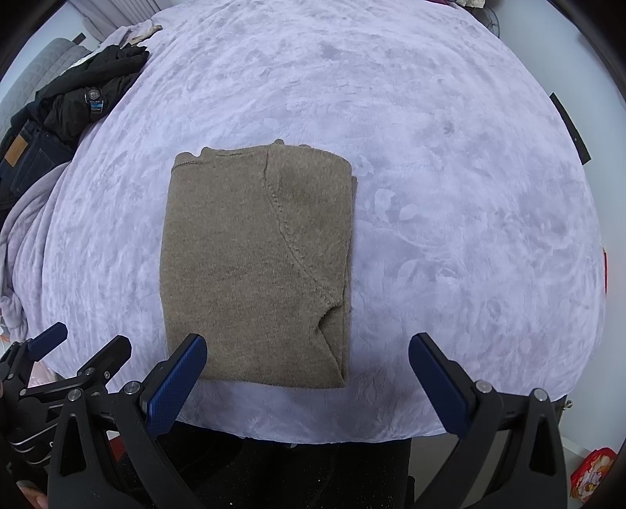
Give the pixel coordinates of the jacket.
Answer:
(94, 90)

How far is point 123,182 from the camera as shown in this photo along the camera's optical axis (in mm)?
341

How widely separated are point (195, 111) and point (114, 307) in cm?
37.0

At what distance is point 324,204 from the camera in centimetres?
22.4

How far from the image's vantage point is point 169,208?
0.252 meters

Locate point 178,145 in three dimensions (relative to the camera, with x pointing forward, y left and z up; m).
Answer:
(0.328, 0.217, 0.209)

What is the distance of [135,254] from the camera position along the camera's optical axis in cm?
31.0

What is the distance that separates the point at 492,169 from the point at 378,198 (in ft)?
0.633

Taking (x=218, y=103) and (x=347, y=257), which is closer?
(x=347, y=257)

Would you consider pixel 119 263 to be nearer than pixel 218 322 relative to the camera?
No

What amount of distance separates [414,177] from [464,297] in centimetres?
15.4

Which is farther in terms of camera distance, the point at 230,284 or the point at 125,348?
the point at 230,284

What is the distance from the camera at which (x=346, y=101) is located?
0.945 feet

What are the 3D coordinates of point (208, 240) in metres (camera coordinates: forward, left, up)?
(0.240, 0.105, 0.030)

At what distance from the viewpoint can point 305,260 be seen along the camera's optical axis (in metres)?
0.222

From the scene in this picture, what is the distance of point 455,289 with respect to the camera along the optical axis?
0.231 metres

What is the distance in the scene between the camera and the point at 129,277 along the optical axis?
305 mm

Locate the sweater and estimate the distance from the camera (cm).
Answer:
[254, 266], 23.2 cm

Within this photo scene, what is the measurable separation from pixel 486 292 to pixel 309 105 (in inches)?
13.58
